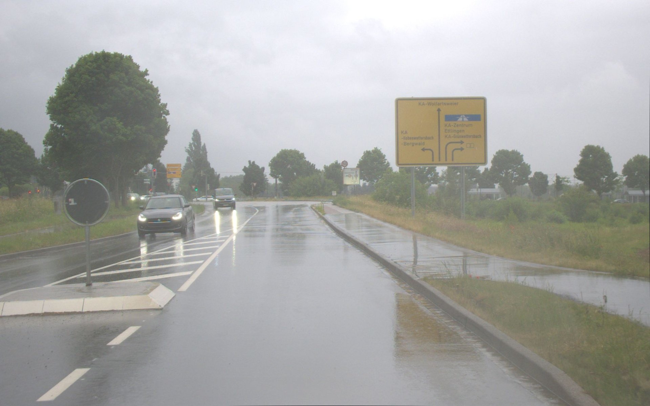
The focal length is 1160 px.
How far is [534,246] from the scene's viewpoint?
2389 centimetres

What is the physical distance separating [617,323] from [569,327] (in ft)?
2.78

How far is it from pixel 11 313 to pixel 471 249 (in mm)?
13526

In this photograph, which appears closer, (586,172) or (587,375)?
(587,375)

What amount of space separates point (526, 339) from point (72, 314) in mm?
5956

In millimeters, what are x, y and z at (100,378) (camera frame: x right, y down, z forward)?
(-1846, 1482, 9610)

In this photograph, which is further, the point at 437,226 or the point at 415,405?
the point at 415,405

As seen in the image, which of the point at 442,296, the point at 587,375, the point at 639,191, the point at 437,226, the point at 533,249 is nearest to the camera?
the point at 587,375

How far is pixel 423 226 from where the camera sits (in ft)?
117

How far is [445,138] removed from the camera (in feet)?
150

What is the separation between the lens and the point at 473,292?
1612 cm

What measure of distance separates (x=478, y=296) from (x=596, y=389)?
6574 millimetres

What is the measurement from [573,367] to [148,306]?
670cm

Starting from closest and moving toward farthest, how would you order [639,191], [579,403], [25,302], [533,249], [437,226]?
[579,403], [25,302], [533,249], [437,226], [639,191]

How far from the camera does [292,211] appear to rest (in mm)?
46067

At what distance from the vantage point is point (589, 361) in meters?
9.65

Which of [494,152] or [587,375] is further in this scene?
[494,152]

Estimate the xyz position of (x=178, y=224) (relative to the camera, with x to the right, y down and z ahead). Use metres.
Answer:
(-5.25, 0.92, 42.09)

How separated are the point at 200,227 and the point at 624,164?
16.5 m

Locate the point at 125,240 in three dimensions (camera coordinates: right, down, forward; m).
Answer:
(-6.96, 1.44, 40.81)

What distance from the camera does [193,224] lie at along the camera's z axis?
42.3 meters

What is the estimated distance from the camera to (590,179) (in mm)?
44819

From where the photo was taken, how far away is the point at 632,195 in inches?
1753
